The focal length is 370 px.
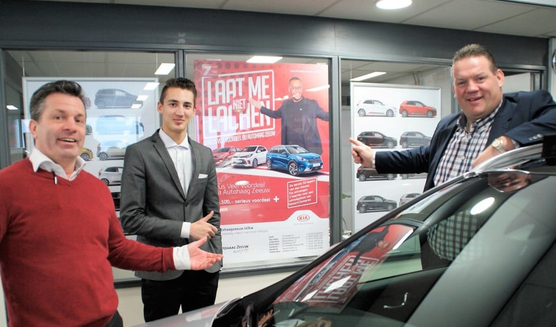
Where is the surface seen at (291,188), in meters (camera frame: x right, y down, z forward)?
(0.12, 0.24, 3.48)

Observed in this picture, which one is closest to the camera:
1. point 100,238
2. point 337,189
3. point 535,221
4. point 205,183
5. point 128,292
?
point 535,221

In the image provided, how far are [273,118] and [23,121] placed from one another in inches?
80.2

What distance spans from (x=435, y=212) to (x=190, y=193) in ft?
4.54

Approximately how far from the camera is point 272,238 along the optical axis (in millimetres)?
3431

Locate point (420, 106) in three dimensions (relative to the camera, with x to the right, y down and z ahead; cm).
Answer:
(151, -61, 398)

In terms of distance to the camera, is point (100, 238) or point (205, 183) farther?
point (205, 183)

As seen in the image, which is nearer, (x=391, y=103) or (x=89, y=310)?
(x=89, y=310)

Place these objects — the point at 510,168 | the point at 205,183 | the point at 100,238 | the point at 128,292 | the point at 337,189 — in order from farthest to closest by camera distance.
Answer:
the point at 337,189
the point at 128,292
the point at 205,183
the point at 100,238
the point at 510,168

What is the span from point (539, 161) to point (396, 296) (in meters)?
0.59

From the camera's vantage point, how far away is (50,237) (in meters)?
1.27

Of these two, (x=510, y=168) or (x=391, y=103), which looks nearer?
(x=510, y=168)

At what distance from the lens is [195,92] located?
7.39ft

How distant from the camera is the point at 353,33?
11.7 ft

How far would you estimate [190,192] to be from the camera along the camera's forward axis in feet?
7.14

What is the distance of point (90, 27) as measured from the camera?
112 inches

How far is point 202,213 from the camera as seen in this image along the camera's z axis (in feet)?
7.55

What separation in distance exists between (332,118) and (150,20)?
71.3 inches

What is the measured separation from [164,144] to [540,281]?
6.13 ft

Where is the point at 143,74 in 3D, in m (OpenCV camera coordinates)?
(-1.14, -0.75, 3.09)

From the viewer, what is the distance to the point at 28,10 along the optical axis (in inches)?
106

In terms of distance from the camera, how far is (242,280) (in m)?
3.34

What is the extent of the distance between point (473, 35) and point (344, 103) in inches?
66.2
